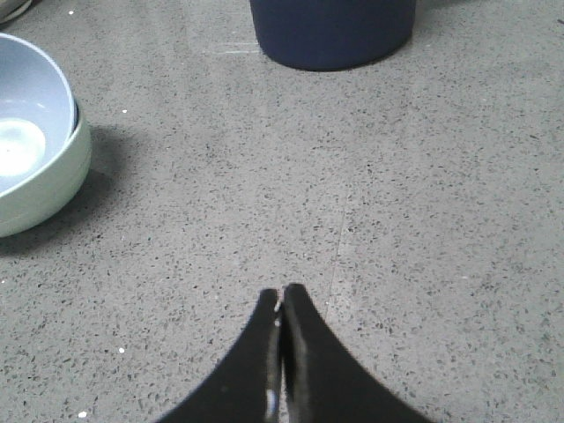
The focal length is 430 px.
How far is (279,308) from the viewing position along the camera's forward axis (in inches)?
3.87

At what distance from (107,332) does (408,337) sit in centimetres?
16.6

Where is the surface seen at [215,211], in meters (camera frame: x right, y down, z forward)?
(-0.044, 0.007, 0.302)

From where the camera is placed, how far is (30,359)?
0.245 m

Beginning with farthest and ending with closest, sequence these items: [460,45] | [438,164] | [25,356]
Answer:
1. [460,45]
2. [438,164]
3. [25,356]

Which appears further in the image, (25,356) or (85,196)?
(85,196)

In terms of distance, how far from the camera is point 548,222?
0.260 meters

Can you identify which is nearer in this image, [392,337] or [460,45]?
[392,337]

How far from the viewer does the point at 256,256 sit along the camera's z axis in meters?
0.272

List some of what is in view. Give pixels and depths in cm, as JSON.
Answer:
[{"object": "green bowl", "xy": [52, 181], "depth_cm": 27.9}, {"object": "blue bowl", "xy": [27, 107], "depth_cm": 34.1}]

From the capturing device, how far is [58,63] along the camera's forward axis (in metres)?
0.484

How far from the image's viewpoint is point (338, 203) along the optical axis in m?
0.292

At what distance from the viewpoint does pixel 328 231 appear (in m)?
0.277

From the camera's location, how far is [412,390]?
0.207 metres

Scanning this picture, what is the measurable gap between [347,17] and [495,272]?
0.235 metres

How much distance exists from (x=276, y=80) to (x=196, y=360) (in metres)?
0.264

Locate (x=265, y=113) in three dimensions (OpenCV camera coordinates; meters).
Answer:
(-0.012, -0.075, 0.371)

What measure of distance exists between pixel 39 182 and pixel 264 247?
14.5 centimetres
